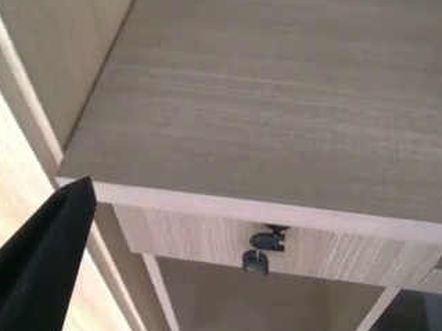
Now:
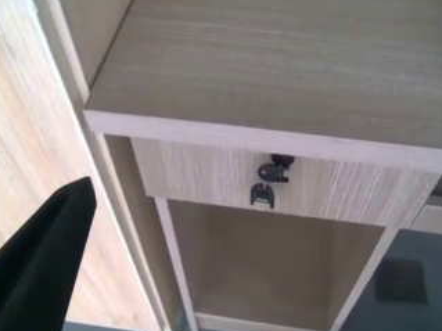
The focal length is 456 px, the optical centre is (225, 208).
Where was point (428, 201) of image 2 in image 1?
[436, 266]
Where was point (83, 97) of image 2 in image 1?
[57, 161]
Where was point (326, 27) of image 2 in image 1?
[325, 75]
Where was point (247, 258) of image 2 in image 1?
[241, 290]
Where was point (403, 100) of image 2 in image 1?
[411, 164]
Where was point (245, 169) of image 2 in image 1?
[237, 234]
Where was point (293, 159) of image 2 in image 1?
[288, 228]
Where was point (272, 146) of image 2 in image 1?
[265, 216]
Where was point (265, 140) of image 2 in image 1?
[257, 211]
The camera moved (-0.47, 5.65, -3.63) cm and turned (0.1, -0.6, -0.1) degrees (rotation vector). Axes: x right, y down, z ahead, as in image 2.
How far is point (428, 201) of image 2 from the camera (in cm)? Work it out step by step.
In image 1: (436, 266)
Lens distortion: small
Without the rotation = (436, 266) rotated by (-0.1, 0.6, 0.1) degrees = (442, 267)
Shift in y = 267 - 201 = 66 px
Pixels from centre = 267 - 208 = 59 px
Depth = (focal length * move down - pixels from centre * move ahead) / shift = (456 * 5.65 - 59 * (-3.63)) / 66 = (2576.4 - (-214.17)) / 66 = 2790.57 / 66 = 42.3 cm
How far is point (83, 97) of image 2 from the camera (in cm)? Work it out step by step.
In image 1: (57, 161)
Lens distortion: small
Without the rotation = (57, 161) rotated by (-0.1, 0.6, 0.1) degrees = (63, 162)
Shift in y = 162 - 97 = 65 px
Pixels from centre = 162 - 208 = -46 px
Depth = (focal length * move down - pixels from centre * move ahead) / shift = (456 * 5.65 - (-46) * (-3.63)) / 65 = (2576.4 - 166.98) / 65 = 2409.42 / 65 = 37.1 cm
